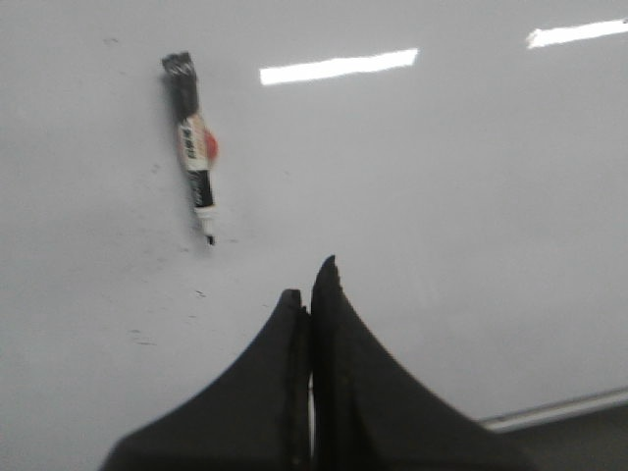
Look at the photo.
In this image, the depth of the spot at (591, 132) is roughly 16 inches.
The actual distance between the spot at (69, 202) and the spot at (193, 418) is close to 14 inches.
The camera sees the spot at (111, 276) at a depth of 15 inches.
